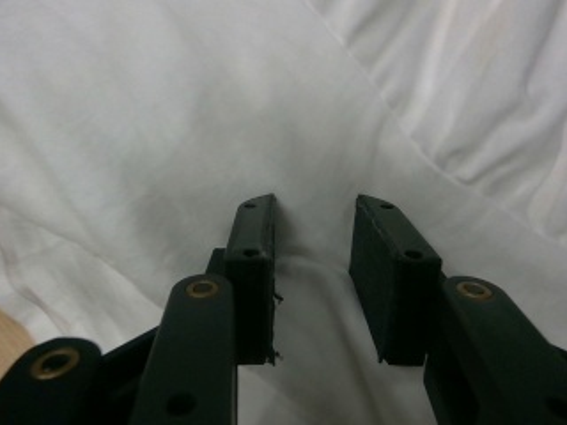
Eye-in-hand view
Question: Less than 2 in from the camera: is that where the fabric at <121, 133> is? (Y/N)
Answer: N

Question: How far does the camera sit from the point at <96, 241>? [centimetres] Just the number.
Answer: 13

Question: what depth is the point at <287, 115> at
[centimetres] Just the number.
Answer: 13

